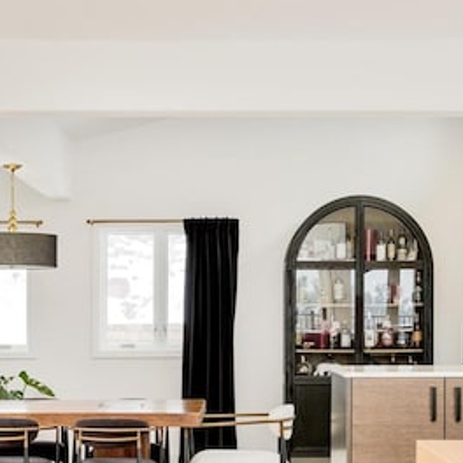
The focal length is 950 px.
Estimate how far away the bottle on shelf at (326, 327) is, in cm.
749.6
